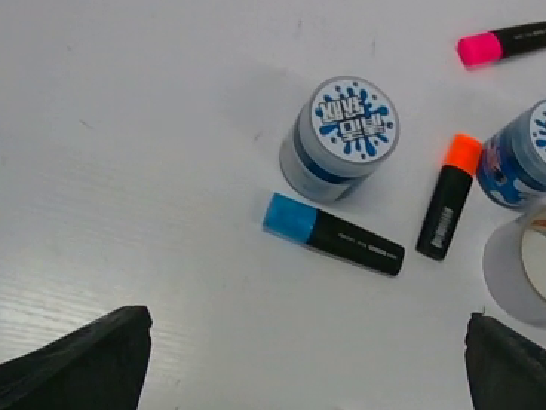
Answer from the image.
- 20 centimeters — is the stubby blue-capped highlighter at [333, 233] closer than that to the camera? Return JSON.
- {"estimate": false}
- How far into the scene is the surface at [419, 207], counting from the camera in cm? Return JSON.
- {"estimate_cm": 44.7}
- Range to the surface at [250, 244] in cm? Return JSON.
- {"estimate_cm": 40.5}
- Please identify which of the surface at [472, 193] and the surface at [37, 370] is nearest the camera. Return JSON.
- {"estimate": "surface at [37, 370]"}
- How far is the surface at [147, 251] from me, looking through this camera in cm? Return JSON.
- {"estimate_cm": 38.7}
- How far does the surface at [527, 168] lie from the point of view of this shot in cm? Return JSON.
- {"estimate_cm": 41.6}
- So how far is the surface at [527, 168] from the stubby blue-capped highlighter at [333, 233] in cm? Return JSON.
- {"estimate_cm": 15.3}
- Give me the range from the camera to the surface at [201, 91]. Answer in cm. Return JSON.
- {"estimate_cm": 43.5}
